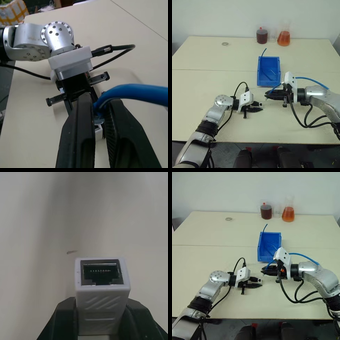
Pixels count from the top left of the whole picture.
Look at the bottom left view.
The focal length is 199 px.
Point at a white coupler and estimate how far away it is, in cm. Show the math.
Pixel: (101, 289)
Opposite edges: (76, 296), (127, 296)
Size in pixels = 127 - 76 = 51 px
Real size ≈ 2.0 cm
Depth = focal length · real size / size in pixels = 199 · 2.0 / 51 = 7.8 cm
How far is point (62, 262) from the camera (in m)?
0.129
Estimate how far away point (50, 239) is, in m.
0.142
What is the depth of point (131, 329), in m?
0.072
